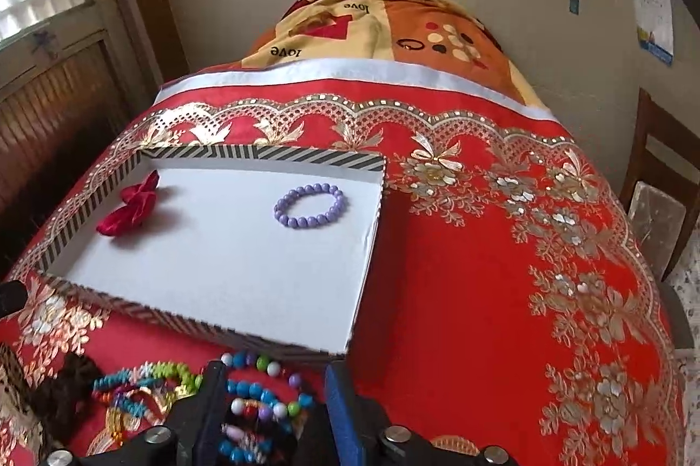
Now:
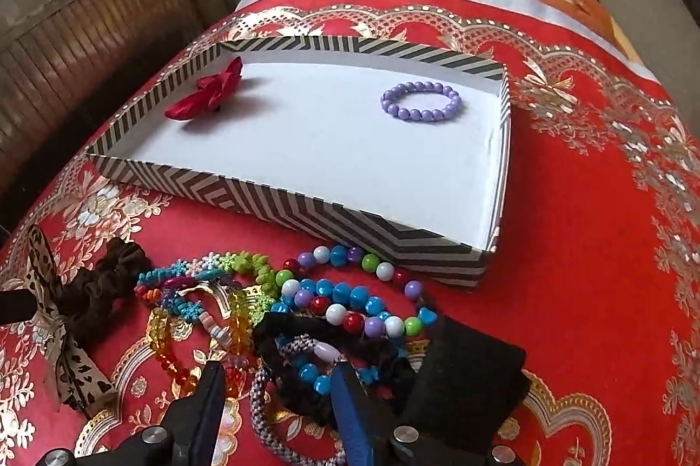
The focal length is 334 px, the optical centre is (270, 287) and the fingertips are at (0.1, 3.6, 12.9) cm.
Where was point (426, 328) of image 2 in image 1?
[304, 408]
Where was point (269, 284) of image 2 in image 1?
[191, 386]
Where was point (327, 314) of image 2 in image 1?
[232, 406]
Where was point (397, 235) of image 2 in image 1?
[275, 348]
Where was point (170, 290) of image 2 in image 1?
[119, 394]
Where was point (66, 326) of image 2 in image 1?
[42, 424]
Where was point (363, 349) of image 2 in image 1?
[259, 428]
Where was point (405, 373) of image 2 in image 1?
[290, 442]
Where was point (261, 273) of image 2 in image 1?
[184, 378]
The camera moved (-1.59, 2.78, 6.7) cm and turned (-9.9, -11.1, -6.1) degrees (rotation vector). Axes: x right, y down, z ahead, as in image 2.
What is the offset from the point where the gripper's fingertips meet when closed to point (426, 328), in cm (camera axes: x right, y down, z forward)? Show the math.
Match in image 1: (304, 408)
Lens distortion: too large to triangulate
Depth by eye ~ 14.0 cm
Right of the camera ~ 7.1 cm
Down from the camera ~ 1.9 cm
From the fingertips = (right, down, depth) - fingertips = (7.1, 1.9, 14.0) - (0.1, 3.6, 12.9) = (7.0, -1.7, 1.1) cm
If I closed now, would that point be between the fingertips? no
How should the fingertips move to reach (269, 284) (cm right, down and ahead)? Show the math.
Match in image 1: (191, 386)
Lens distortion: too large to triangulate
Depth by eye ~ 17.4 cm
Right of the camera = (x - centre x) * depth / focal length = (269 - 270) * 17.4 / 334 = -0.1 cm
Down from the camera = (y - centre y) * depth / focal length = (284 - 287) * 17.4 / 334 = -0.2 cm
From the fingertips = (right, down, depth) - fingertips = (-0.1, -0.2, 17.4) - (0.1, 3.6, 12.9) = (-0.2, -3.8, 4.5) cm
If I closed now, would that point be between the fingertips? no
